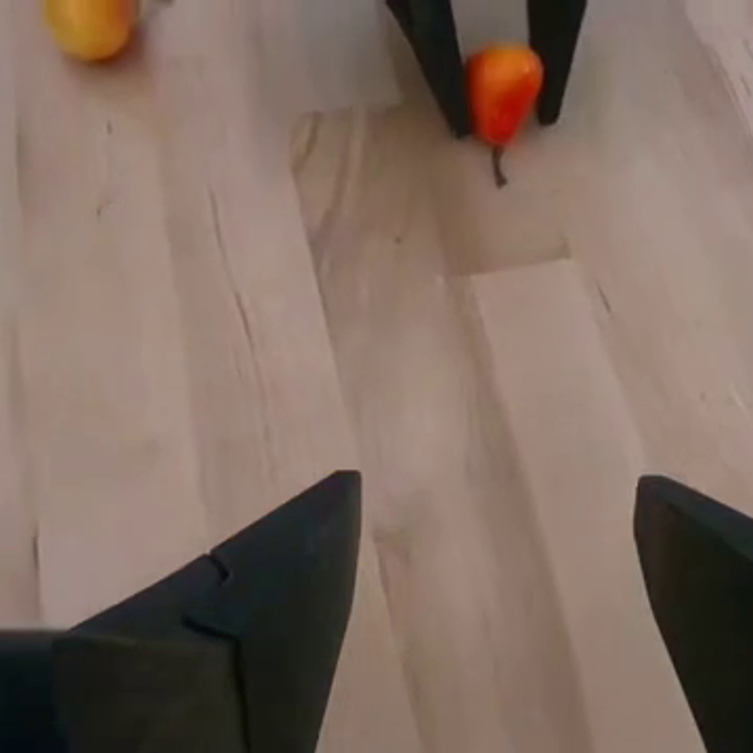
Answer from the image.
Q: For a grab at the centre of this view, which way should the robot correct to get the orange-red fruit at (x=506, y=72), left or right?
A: right
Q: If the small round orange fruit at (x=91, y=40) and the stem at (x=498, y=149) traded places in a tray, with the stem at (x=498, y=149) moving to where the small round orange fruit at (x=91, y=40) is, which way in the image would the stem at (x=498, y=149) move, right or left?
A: left
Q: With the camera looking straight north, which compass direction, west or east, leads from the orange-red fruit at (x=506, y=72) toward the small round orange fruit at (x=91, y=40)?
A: west
